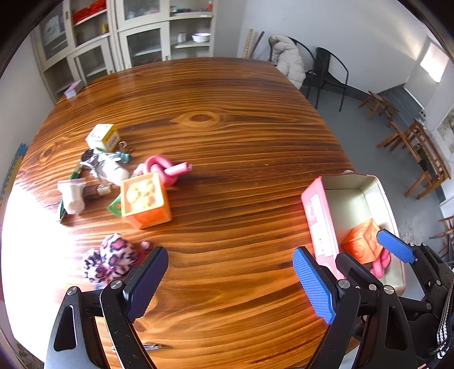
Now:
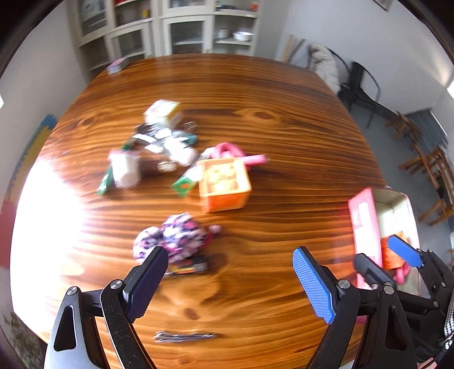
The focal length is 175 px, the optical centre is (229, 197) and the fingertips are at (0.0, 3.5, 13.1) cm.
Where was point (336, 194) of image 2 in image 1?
[284, 189]
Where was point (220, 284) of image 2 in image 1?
[157, 298]
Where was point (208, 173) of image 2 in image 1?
[127, 193]
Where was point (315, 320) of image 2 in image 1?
[267, 331]
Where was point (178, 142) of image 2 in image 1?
[113, 163]
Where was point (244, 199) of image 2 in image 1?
[167, 212]
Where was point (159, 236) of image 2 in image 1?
[96, 257]
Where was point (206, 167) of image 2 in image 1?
[126, 187]
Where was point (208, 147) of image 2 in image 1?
[140, 163]
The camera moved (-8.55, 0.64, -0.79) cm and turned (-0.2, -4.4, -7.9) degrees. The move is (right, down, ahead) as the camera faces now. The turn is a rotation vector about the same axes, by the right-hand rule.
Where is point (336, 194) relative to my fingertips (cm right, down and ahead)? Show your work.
In image 1: (284, 189)
Lens distortion: too large to triangulate
Depth ≈ 28.3 cm
Right of the camera ≈ 20.2 cm
Down from the camera ≈ -0.5 cm
From the fingertips = (right, down, depth) - fingertips = (20.2, -0.5, 28.3) - (0.0, 3.5, 13.1) = (20.2, -4.0, 15.2) cm
Would closing now pinch that exact spot? no
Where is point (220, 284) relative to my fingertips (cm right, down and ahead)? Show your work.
In image 1: (157, 298)
Lens distortion: too large to triangulate
Depth ≈ 20.6 cm
Right of the camera ≈ -1.2 cm
Down from the camera ≈ 11.3 cm
From the fingertips = (right, down, depth) - fingertips = (-1.2, 11.3, 20.6) - (0.0, 3.5, 13.1) = (-1.2, 7.8, 7.5) cm
Would closing now pinch that exact spot? no
